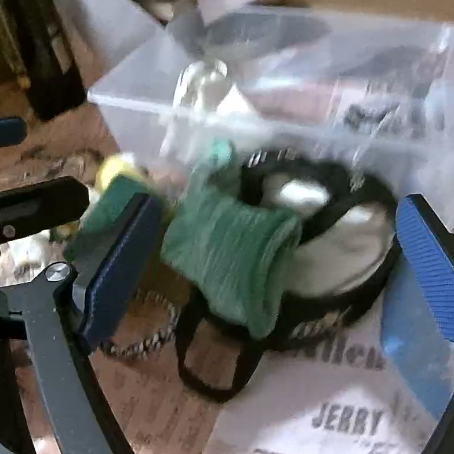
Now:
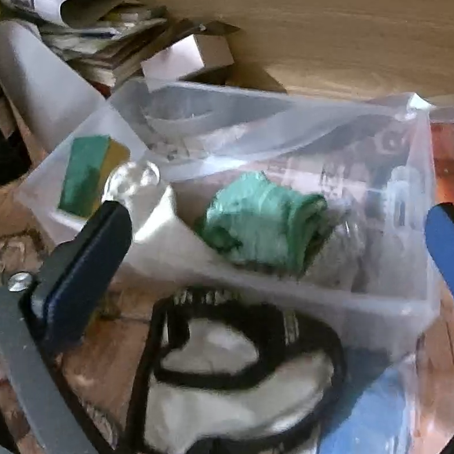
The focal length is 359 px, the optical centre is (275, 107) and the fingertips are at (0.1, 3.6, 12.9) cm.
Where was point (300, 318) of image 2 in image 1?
[363, 170]
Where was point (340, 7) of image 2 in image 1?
out of view
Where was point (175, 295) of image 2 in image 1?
[250, 158]
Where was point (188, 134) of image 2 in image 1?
[242, 58]
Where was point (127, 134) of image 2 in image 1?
[184, 60]
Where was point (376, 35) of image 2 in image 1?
out of view
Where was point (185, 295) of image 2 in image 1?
[258, 157]
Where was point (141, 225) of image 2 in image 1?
[212, 109]
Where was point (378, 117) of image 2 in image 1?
[414, 49]
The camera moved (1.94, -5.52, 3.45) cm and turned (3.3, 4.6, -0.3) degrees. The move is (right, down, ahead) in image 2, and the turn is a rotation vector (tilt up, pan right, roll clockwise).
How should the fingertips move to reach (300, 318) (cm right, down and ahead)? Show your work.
In image 1: (363, 170)
Lens distortion: too large to triangulate
Estimated depth ≈ 14.6 cm
Right of the camera ≈ 1.2 cm
Down from the camera ≈ 9.8 cm
Offset = (right, down, depth) - fingertips = (1.2, 9.8, 14.6) - (0.1, 3.6, 12.9) = (1.1, 6.2, 1.7) cm
Would closing now pinch that exact spot? no
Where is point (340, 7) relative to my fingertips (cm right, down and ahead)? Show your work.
In image 1: out of view, so can't triangulate
Estimated depth ≈ 33.3 cm
Right of the camera ≈ 6.3 cm
Down from the camera ≈ -9.7 cm
Offset = (right, down, depth) - fingertips = (6.3, -9.7, 33.3) - (0.1, 3.6, 12.9) = (6.2, -13.3, 20.4) cm
Would closing now pinch that exact spot? no
